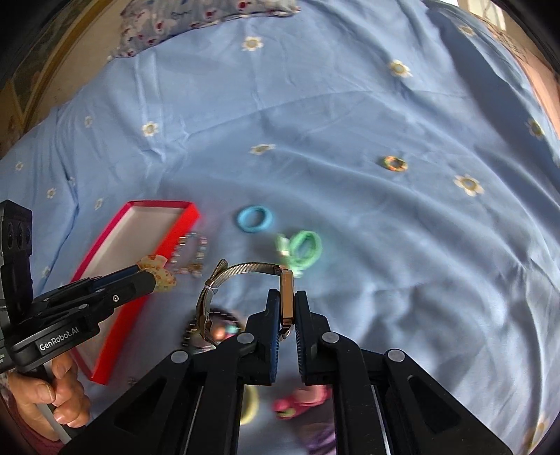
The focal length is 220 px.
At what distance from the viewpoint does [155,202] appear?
12.70 inches

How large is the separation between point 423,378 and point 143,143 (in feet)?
2.08

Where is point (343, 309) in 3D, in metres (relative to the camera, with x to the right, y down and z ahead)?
(0.046, 0.054, 0.159)

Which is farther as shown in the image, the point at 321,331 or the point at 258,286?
the point at 258,286

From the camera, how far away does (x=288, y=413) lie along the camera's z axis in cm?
10.7

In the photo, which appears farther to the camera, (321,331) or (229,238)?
(229,238)

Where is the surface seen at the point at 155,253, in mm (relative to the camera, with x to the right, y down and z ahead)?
(-160, 16, 233)

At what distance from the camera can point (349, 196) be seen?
225mm

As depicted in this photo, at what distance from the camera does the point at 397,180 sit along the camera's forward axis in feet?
0.75

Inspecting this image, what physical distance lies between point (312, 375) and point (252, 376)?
22 mm

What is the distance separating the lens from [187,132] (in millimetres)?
427

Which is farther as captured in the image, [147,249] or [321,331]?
[147,249]

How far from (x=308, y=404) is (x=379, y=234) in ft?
0.50

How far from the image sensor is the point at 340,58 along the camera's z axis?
31.3cm

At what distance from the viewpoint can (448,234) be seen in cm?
15.8

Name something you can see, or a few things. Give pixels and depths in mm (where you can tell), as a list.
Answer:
- metal-band wristwatch (244, 268)
- clip (158, 268): 164 mm

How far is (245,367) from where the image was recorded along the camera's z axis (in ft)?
0.22

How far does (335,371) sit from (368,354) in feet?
0.06
